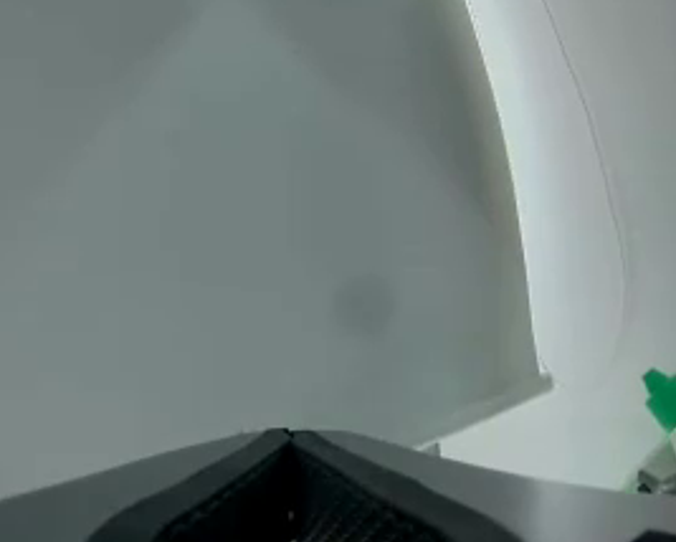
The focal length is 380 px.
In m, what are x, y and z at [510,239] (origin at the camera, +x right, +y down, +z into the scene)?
(0.152, -0.027, 0.327)

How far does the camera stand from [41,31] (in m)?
0.17

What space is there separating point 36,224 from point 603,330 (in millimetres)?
412

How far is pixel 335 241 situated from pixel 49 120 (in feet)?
0.64

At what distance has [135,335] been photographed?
0.652 ft

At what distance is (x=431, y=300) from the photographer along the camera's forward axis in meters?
0.28

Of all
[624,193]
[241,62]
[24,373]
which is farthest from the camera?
[624,193]

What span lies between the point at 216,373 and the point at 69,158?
156mm

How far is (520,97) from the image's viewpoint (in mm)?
321

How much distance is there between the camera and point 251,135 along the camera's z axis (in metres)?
0.23

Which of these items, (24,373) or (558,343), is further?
(558,343)

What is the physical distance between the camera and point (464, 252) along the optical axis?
30.0 cm

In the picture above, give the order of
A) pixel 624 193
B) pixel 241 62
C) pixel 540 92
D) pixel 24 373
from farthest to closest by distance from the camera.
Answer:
pixel 540 92 > pixel 624 193 > pixel 241 62 > pixel 24 373

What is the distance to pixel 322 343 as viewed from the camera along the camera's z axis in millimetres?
246

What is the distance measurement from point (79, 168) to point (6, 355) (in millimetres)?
118

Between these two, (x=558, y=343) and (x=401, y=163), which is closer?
(x=401, y=163)

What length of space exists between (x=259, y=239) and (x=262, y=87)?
0.10m

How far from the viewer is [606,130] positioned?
268mm

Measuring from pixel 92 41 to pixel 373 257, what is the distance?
235 millimetres

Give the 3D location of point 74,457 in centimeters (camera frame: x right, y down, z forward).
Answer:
(-14.8, 11.1, 17.8)

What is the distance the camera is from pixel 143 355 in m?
0.20

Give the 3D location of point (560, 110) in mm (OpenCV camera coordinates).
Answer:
(194, -134, 294)

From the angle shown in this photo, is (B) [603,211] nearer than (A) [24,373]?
No
